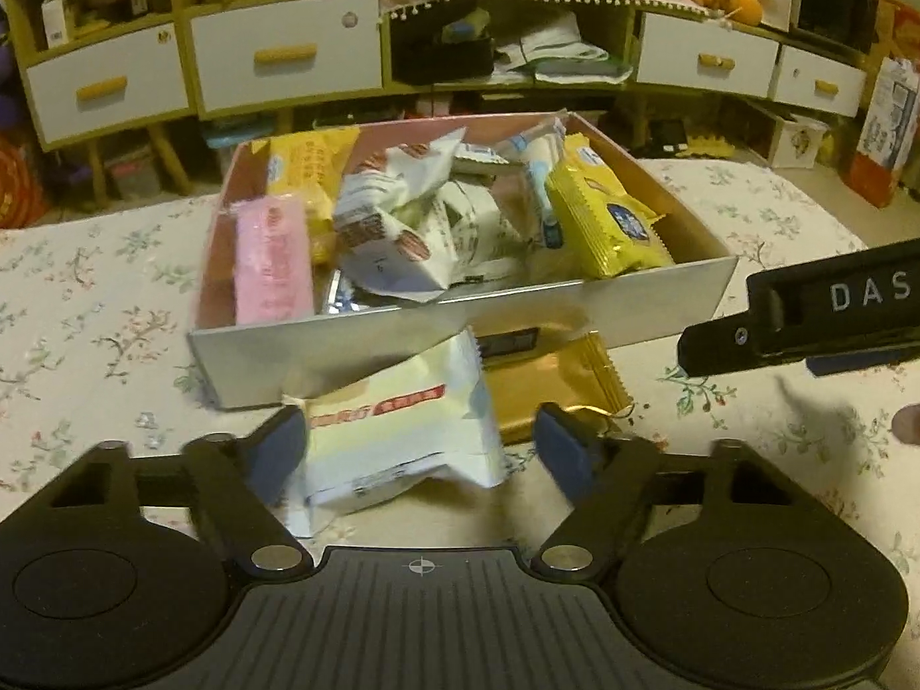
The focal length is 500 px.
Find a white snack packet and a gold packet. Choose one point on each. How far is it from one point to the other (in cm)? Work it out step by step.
White snack packet: at (391, 223), depth ≈ 18.3 cm
Gold packet: at (579, 375), depth ≈ 19.4 cm
Offset in the image plane ≈ 9.6 cm
Depth offset = 19.4 - 18.3 = 1.1 cm
Total distance = √(offset in the image plane² + depth offset²) = √(9.6² + 1.1²) = 9.7 cm
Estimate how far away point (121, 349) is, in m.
0.233
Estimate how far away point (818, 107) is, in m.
1.043
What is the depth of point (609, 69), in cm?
95.5
